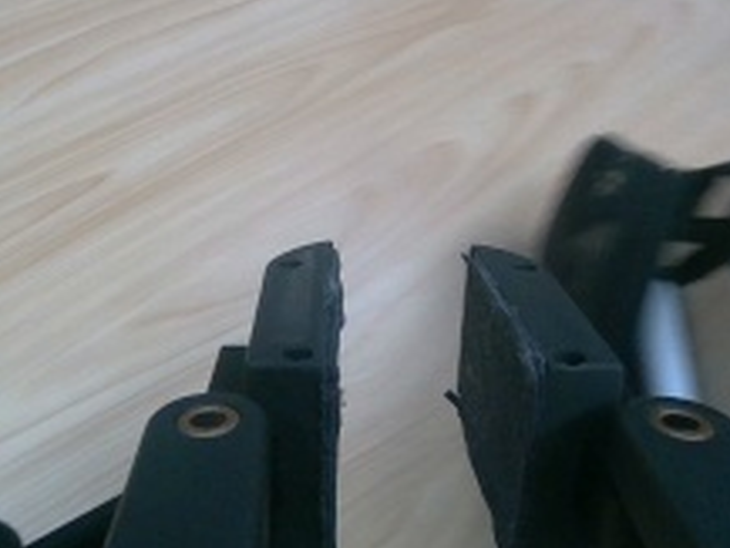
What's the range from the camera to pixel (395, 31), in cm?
32.2

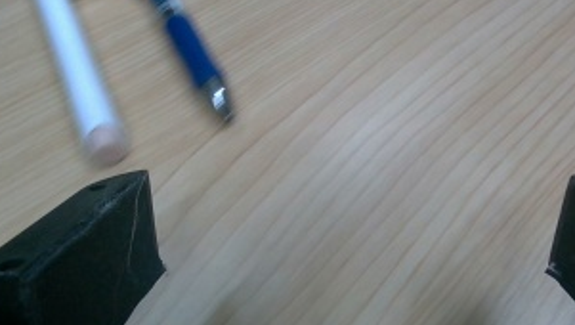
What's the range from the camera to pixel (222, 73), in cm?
16.3

